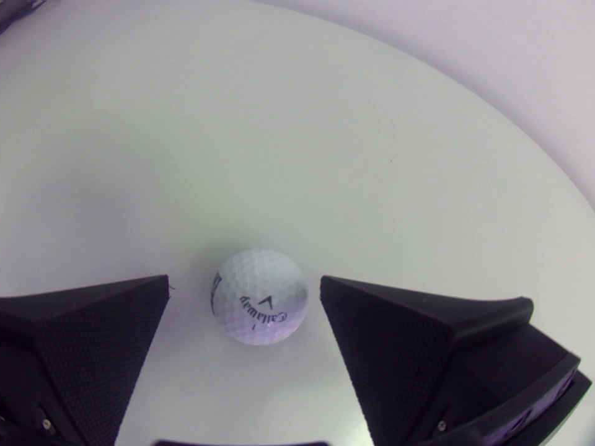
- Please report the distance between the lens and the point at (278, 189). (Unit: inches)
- Approx. 6.7 in
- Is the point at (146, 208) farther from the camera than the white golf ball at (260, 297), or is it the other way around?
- The point at (146, 208)
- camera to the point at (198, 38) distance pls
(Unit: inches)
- Approx. 9.1 in
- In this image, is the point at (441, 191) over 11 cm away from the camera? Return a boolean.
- True
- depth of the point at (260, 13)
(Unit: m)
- Approx. 0.265 m
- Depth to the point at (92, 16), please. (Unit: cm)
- Approx. 25.3 cm
